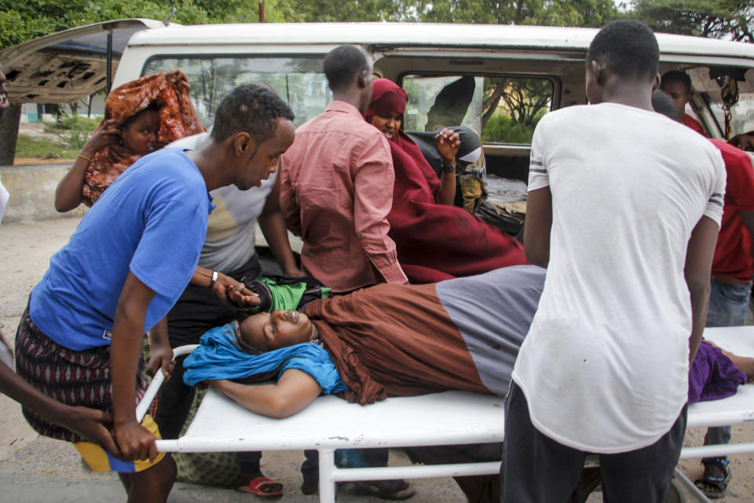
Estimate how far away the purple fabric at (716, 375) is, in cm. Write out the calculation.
Opposite edges: (688, 375), (751, 376)
Real size ≈ 20.7 cm
Size in the image = √((751 - 688)² + (376 - 375)²) = 63 px
Focal length ≈ 580 px
Depth = focal length · real size / size in the image = 580 · 20.7 / 63 = 190.6 cm
